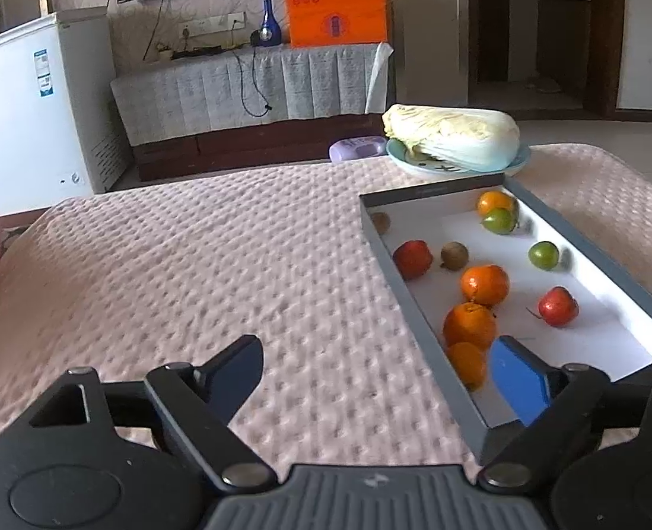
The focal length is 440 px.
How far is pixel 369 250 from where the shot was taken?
1.464ft

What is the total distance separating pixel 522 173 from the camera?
1.861ft

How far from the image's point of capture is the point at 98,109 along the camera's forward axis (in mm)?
1763

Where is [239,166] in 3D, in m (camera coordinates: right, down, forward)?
(-0.394, -0.439, 1.947)

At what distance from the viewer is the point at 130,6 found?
184.3 cm

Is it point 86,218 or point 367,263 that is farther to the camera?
point 86,218

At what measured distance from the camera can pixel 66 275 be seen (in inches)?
18.22

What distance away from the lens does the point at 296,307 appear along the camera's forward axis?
385 mm

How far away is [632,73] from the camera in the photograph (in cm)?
208.2

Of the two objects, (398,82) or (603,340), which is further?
(398,82)

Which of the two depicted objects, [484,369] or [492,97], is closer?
[484,369]

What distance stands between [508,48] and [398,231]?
3.420m

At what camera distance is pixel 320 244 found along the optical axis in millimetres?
468

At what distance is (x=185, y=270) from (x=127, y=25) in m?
2.107

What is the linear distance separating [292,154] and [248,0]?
0.841m

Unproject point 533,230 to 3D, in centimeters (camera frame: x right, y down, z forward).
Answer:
(21.7, -3.5, 42.9)

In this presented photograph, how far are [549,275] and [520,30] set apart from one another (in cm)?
354.4
